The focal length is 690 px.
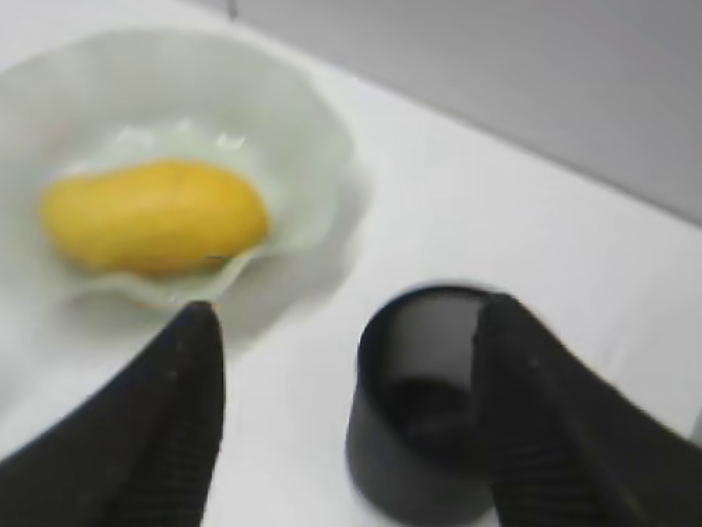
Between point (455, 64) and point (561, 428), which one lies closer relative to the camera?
point (561, 428)

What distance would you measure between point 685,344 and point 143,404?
0.351m

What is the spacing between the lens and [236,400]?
337mm

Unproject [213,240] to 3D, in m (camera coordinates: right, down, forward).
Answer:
(-0.067, -0.011, 0.340)

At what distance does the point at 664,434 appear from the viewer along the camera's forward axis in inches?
3.17

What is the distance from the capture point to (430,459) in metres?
0.237

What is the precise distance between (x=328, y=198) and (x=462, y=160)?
111 mm

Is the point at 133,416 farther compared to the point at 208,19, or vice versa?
the point at 208,19

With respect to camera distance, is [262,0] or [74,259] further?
[262,0]

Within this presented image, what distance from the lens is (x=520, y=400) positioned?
9.7 centimetres

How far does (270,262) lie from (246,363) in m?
0.059

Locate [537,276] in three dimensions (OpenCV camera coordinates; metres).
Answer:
(0.104, 0.007, 0.388)

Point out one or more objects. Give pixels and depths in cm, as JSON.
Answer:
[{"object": "pen holder", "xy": [421, 404], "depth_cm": 32.3}]

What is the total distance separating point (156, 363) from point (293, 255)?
0.287 metres

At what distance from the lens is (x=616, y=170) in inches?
17.21

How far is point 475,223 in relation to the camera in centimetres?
40.8

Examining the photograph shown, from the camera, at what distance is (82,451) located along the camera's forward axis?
77 mm

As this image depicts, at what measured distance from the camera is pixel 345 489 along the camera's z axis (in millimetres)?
319
